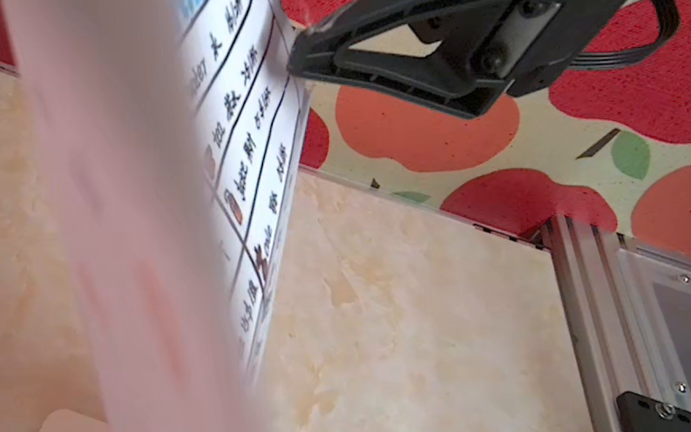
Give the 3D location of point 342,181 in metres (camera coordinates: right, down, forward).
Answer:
(-0.011, -0.040, 0.763)

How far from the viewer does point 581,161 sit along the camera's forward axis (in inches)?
29.65

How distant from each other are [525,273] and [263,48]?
0.597m

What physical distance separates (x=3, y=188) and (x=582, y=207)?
64.5 centimetres

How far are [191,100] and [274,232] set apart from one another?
0.160ft

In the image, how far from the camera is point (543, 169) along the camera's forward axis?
2.495 feet

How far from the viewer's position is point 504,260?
0.719 metres

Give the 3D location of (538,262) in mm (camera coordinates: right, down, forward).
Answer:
(189, 46, 737)

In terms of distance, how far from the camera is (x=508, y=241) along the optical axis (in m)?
0.741

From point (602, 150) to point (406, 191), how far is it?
0.194 m

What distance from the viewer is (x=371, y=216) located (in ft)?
2.227

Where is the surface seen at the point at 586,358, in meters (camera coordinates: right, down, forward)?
(0.213, 0.128, 0.673)

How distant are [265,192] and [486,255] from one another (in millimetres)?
579

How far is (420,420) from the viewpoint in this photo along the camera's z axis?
21.28 inches

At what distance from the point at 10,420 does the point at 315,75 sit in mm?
348

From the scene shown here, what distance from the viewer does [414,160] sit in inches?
29.51

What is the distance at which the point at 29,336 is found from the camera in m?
0.417

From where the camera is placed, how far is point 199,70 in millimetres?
129
